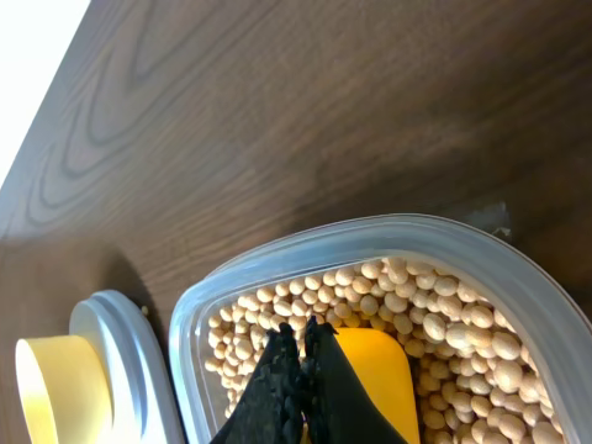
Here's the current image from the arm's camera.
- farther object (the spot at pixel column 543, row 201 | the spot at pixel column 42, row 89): The spot at pixel column 42, row 89
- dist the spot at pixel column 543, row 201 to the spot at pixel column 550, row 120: 28 millimetres
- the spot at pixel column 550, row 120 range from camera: 136 millimetres
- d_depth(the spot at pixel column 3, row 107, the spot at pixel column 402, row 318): 360 millimetres
